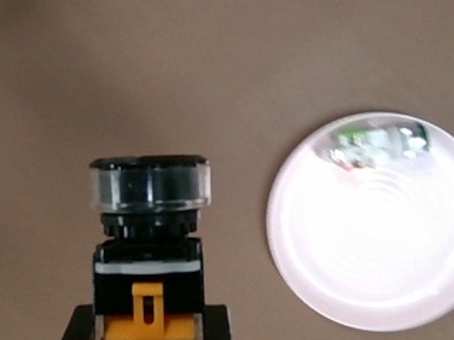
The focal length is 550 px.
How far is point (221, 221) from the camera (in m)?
0.485
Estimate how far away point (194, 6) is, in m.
0.476
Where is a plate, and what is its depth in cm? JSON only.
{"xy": [384, 245], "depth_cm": 47.1}
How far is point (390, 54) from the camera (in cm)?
46.5
